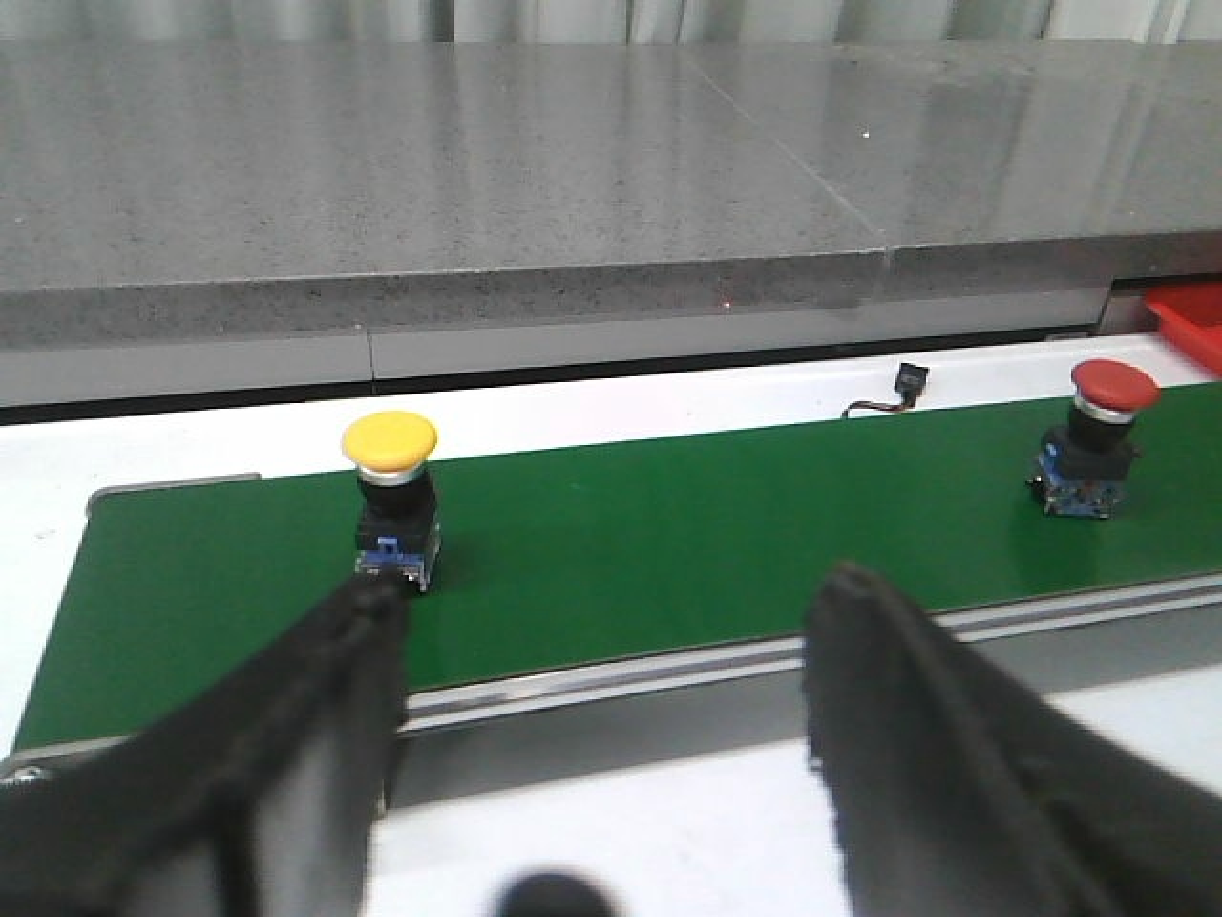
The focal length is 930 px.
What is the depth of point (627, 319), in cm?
67.3
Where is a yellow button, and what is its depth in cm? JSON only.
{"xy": [388, 440], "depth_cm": 38.4}
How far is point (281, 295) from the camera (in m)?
0.60
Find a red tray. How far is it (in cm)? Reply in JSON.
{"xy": [1186, 306], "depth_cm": 77.6}
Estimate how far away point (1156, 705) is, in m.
0.46
